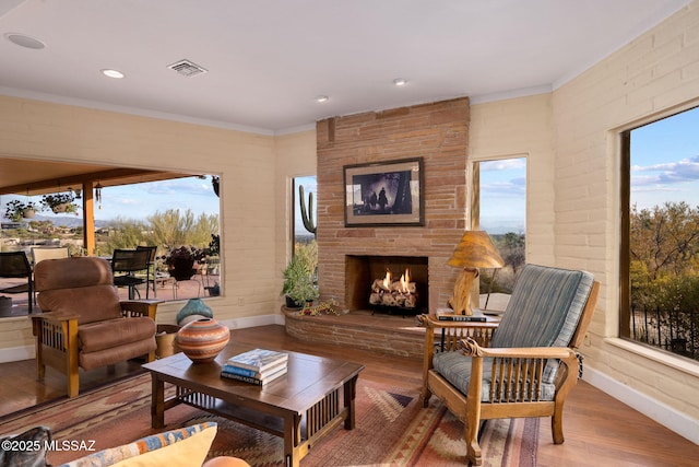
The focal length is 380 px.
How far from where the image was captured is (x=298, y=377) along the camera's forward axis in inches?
85.7

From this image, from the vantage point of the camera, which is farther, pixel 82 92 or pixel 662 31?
pixel 82 92

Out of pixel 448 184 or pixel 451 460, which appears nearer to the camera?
pixel 451 460

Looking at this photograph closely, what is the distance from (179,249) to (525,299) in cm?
413

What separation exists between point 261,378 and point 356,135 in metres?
3.25

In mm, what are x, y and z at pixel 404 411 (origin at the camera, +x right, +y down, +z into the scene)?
(384, 1241, 2623)

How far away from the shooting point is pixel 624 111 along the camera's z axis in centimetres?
284

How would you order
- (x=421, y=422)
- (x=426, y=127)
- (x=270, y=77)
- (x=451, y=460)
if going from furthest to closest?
(x=426, y=127)
(x=270, y=77)
(x=421, y=422)
(x=451, y=460)

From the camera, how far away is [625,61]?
111 inches

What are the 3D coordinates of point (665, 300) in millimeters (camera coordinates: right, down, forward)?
(2235, 471, 2660)

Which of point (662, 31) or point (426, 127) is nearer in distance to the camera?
point (662, 31)

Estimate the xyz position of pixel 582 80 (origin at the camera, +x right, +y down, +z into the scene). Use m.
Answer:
(2.03, -1.33, 3.27)

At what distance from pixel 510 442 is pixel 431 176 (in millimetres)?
2655

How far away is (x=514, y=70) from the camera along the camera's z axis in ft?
11.1

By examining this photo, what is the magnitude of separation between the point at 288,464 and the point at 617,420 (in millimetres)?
2202

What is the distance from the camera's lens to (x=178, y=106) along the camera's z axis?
4.32 m

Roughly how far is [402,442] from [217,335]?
1.29 meters

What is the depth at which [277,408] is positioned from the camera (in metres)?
1.83

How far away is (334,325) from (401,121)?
7.93ft

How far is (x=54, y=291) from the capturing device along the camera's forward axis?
332 cm

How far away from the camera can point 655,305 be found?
8.98 feet

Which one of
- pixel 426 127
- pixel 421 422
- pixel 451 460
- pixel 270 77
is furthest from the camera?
pixel 426 127

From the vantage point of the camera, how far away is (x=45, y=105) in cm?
388
